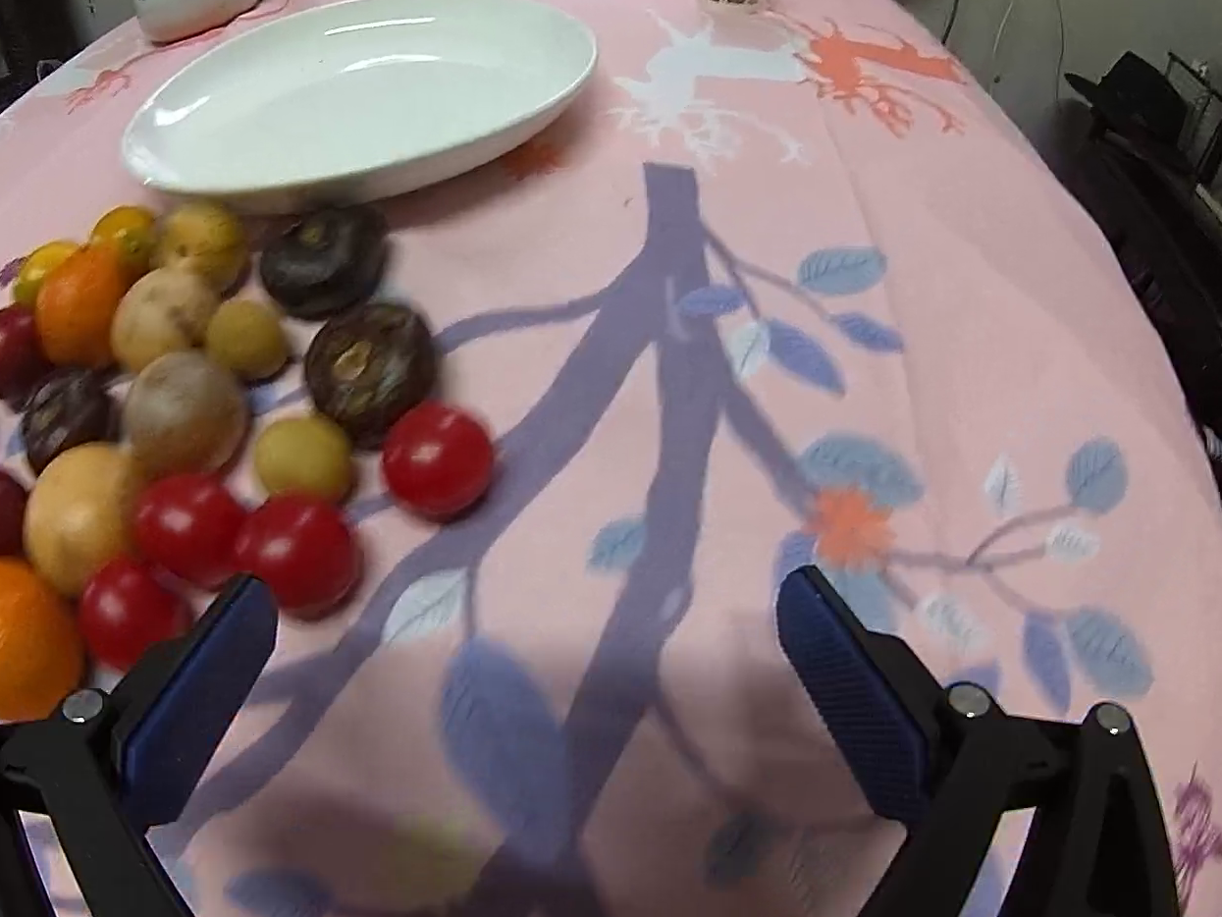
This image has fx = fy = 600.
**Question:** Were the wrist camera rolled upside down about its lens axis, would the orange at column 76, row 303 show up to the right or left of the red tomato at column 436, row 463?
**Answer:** right

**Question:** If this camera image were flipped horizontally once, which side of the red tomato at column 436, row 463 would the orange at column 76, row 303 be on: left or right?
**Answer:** right

